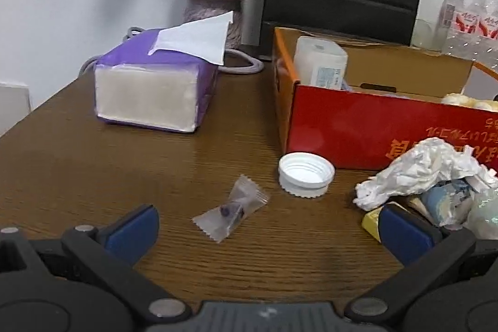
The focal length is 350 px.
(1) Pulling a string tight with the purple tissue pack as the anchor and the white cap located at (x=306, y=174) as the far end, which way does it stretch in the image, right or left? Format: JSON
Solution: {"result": "right"}
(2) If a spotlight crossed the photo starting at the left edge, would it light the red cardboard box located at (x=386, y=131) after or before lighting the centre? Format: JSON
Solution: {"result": "after"}
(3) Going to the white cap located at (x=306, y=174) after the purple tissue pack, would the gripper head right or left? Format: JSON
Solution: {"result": "right"}
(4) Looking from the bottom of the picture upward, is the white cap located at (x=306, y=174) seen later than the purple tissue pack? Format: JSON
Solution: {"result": "no"}
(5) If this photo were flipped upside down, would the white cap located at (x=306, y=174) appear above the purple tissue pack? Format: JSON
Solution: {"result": "yes"}
